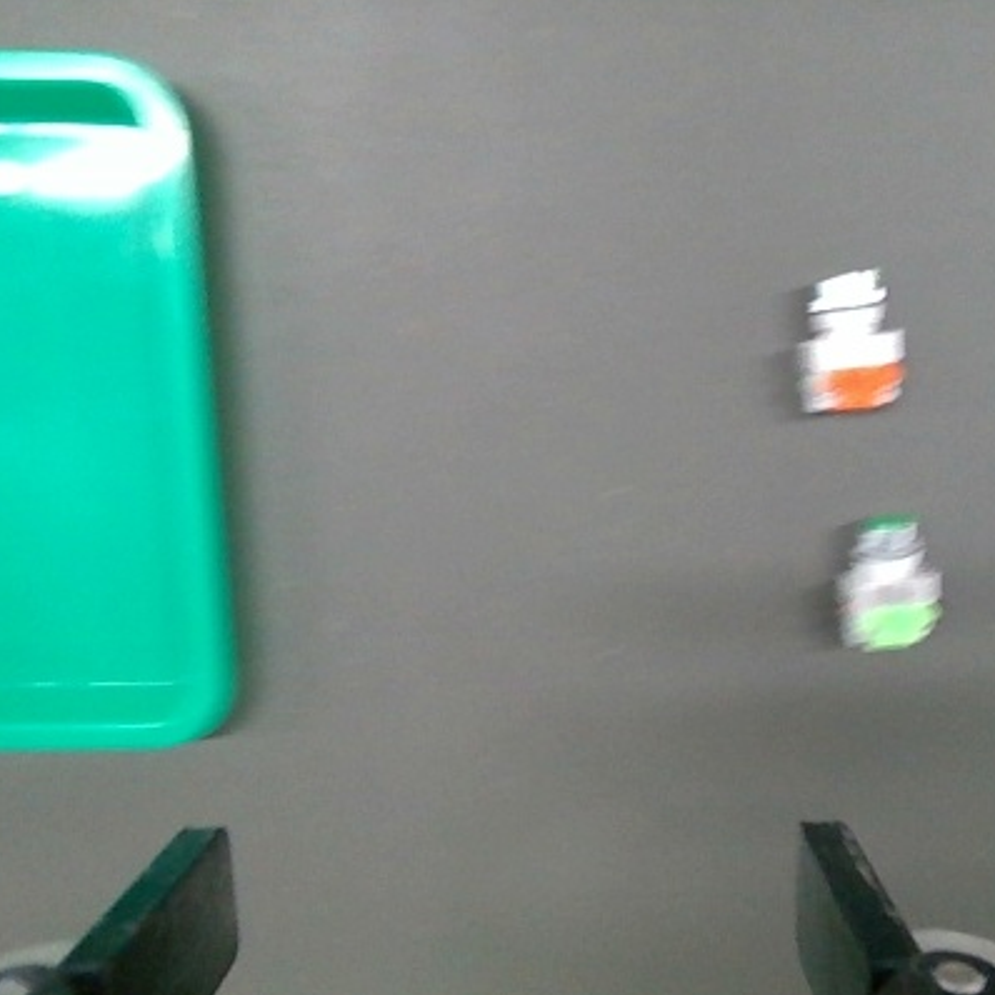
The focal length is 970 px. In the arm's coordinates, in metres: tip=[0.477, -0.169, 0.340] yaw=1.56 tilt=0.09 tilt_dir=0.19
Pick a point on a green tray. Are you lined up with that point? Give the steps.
Green tray: pixel (3, 573)
Spot straight below the gripper: (549, 528)
Error right in the picture ~ -0.282 m
Error up in the picture ~ -0.018 m
Picture right, in the arm's axes = (cos(yaw), sin(yaw)) = (cos(1.56), sin(1.56)) = (0.011, 1.000)
Picture up, in the arm's axes = (-sin(yaw), cos(yaw)) = (-1.000, 0.011)
Move = error right * picture right + error up * picture up = -0.282 * (0.011, 1.000) + (-0.018) * (-1.000, 0.011) = (0.015, -0.282) m
New position = tip + move = (0.477, -0.169) + (0.015, -0.282) = (0.492, -0.451) m
Length of the move = sqrt(0.015**2 + (-0.282)**2) = 0.282 m
Lined up (within 0.02 m)? 0.282 >= 0.02, so no
